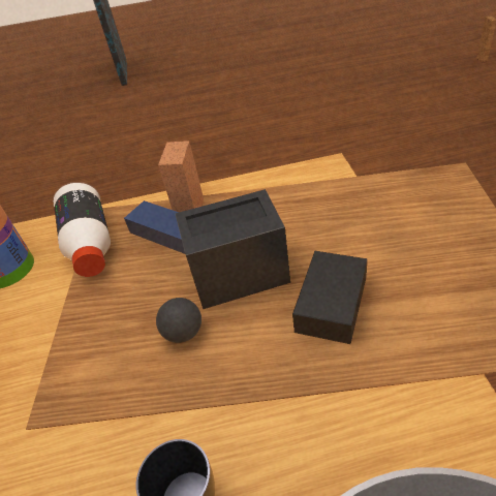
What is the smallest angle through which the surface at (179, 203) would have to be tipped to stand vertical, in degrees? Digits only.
0
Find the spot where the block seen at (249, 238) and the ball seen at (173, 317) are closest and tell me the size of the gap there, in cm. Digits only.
1
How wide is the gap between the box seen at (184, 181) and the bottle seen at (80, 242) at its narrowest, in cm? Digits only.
7
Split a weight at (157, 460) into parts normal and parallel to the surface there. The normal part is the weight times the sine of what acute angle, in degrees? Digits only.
2
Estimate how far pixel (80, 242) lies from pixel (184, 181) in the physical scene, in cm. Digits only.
12
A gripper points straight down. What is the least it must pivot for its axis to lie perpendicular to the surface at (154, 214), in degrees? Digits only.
0
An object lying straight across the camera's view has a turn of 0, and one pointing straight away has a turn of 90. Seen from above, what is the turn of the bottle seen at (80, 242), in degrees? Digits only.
69
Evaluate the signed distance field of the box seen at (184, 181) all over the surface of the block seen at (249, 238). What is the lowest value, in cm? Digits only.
7
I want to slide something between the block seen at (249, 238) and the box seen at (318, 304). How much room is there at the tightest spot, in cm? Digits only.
2
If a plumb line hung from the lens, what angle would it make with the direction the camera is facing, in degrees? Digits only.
46
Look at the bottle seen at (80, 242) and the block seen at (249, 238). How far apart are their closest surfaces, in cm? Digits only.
8
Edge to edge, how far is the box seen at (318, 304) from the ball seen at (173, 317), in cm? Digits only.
8
